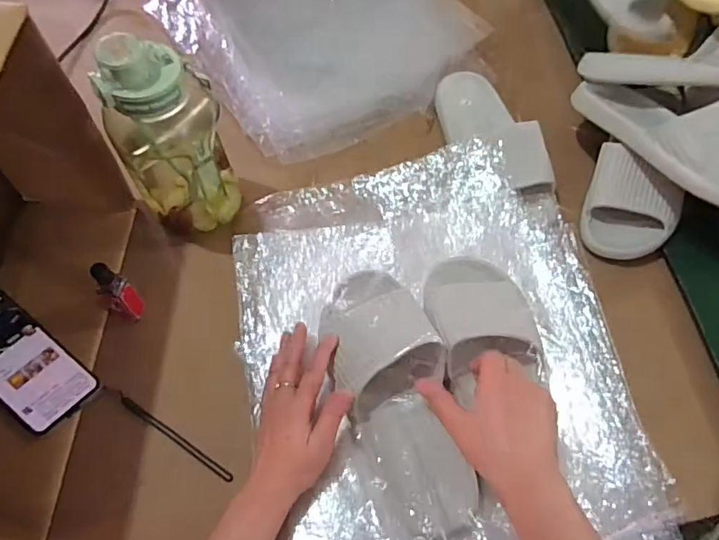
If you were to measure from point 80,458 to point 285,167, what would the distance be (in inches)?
15.94

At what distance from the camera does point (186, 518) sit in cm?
47.9

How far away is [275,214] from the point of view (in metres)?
0.642

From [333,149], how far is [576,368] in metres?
0.395

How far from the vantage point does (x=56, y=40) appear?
36.45 inches

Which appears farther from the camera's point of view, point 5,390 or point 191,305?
point 191,305

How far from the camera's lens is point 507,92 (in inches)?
29.58

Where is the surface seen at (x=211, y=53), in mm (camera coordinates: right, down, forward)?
(-210, -302, 796)

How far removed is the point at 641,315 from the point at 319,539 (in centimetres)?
42.5

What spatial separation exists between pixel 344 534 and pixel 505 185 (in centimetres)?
42.5

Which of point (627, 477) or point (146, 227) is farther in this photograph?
point (146, 227)

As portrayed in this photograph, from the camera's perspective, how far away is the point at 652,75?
642 mm

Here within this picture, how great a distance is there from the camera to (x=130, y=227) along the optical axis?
64.5cm

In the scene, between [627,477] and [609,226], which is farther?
[609,226]

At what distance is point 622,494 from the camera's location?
453mm

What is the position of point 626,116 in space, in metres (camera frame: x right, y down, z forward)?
(0.309, -0.172, 0.619)

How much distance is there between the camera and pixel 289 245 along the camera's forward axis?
0.602 m

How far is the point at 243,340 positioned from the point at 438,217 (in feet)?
0.864

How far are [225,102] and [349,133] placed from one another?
18.4 centimetres

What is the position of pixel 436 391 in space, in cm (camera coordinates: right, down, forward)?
(6.9, 10.8, 44.6)

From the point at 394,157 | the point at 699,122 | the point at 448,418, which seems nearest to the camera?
the point at 448,418

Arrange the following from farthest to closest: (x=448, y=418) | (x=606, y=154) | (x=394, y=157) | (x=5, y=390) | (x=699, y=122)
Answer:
(x=394, y=157), (x=606, y=154), (x=699, y=122), (x=5, y=390), (x=448, y=418)

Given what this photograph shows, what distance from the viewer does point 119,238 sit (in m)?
0.618
